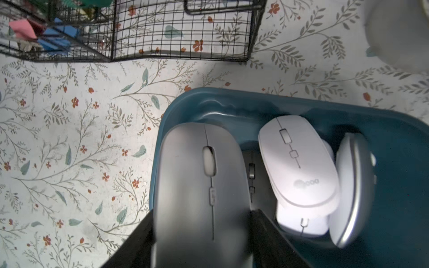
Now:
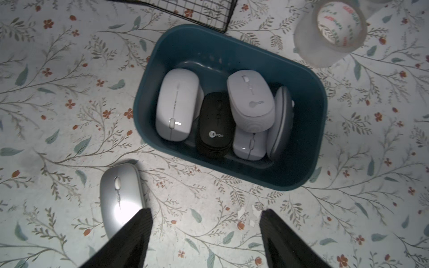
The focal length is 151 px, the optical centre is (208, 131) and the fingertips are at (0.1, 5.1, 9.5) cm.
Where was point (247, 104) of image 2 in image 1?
[292, 184]
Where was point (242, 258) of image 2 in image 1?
out of view
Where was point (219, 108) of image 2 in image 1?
[252, 177]
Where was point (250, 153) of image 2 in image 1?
[304, 231]
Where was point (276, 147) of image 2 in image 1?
[347, 236]
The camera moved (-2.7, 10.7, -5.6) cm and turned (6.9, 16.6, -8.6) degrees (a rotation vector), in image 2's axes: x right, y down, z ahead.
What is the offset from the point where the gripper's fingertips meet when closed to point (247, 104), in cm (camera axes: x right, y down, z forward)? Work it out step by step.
Same point in image 1: (292, 184)
Lens distortion: small
Without the rotation = (292, 184) rotated by (-6.9, -16.6, 8.6) degrees = (235, 207)
Disparity in y = 207 − 104 = 103 px
Pixels from centre = 207 − 131 = 76 px
Depth = (focal length × move down − pixels from centre × move ahead) / disparity = (151 × 10.7 − 76 × (-5.6)) / 103 = (1615.7 − (-425.6)) / 103 = 2041.3 / 103 = 19.8 cm
Right of the camera ≈ 5.2 cm
Down from the camera ≈ -3.3 cm
From the fingertips = (right, down, depth) − fingertips = (5.2, -3.3, 19.8) − (0.1, 5.1, 9.5) = (5.1, -8.4, 10.3) cm
If I closed now, would that point be between the fingertips? no
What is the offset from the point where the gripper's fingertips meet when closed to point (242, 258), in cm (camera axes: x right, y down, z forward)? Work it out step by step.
Same point in image 1: out of view, so can't triangulate
Estimated depth ≈ 23.6 cm
Right of the camera ≈ 5.4 cm
Down from the camera ≈ 18.6 cm
From the fingertips = (right, down, depth) − fingertips = (5.4, 18.6, 23.6) − (0.1, 5.1, 9.5) = (5.3, 13.5, 14.1) cm
If I closed now, would that point be between the fingertips? no
